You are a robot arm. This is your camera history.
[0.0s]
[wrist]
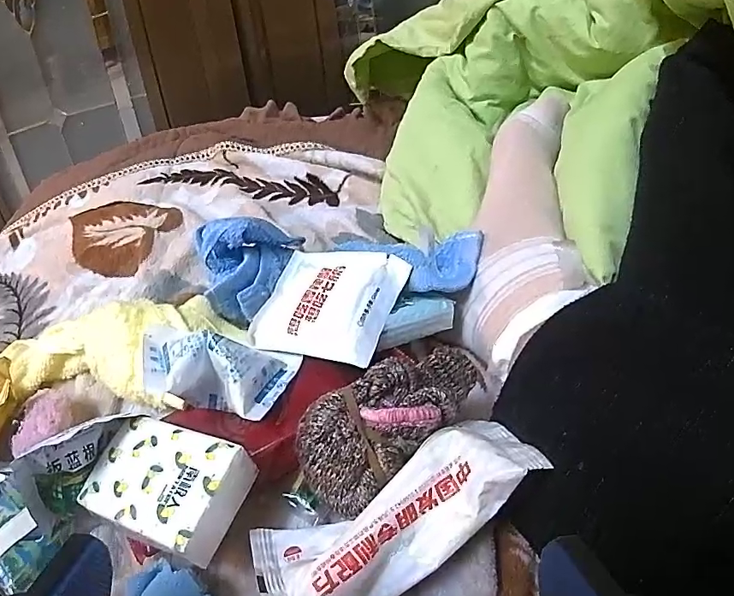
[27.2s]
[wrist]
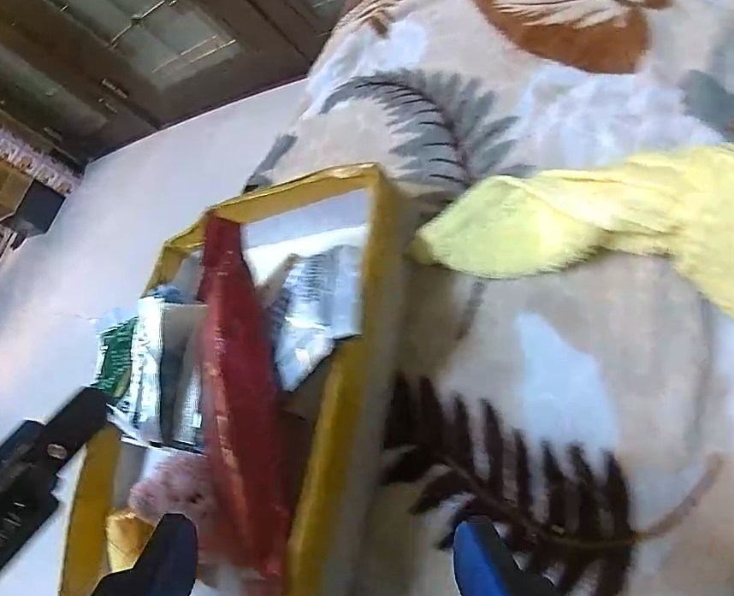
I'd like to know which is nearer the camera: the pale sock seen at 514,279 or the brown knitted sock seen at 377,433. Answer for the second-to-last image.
The brown knitted sock is the nearer one.

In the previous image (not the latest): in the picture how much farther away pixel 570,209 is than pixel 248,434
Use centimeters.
Approximately 7.5 centimeters.

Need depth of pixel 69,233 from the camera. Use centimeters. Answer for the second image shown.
Looks like 196.0 centimeters.

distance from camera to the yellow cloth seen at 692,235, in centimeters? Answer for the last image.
About 17.1 centimeters.

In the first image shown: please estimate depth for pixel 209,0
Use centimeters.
87.5 centimeters.

